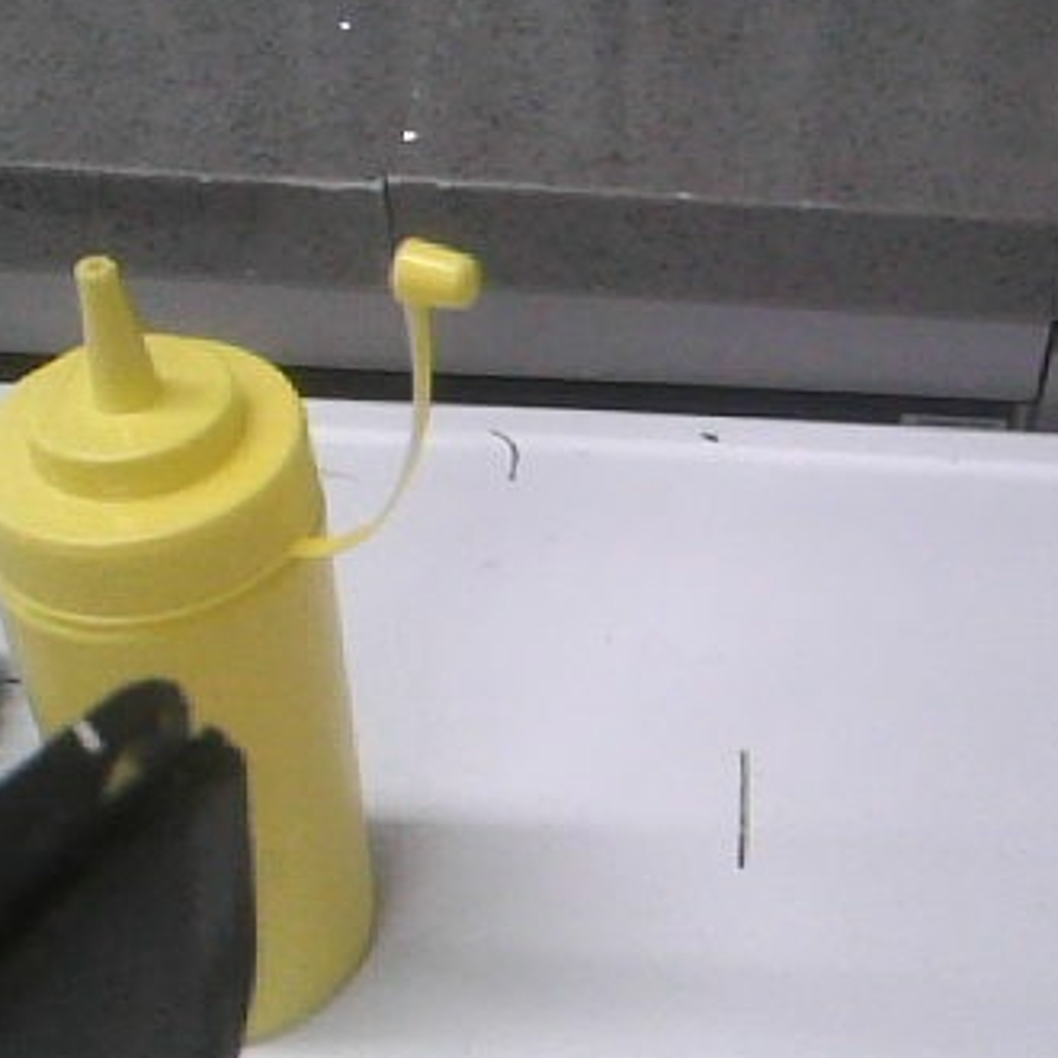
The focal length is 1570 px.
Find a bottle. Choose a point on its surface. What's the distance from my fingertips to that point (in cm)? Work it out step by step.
Where the fingertips would meet: at (748, 784), depth: about 11.7 cm
Bottle: at (145, 476), depth: about 27.8 cm
Forward = object depth - fingertip depth = 27.8 - 11.7 = 16.1 cm
Right of the fingertips: about -10.2 cm
Down from the fingertips: about -1.0 cm
Total distance = sqrt(forward^2 + right^2 + down^2) = sqrt(16.1^2 + (-10.2)^2 + (-1.0)^2) = 19.1 cm
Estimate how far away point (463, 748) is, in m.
0.440
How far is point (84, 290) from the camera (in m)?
0.272
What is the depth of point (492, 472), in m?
0.530
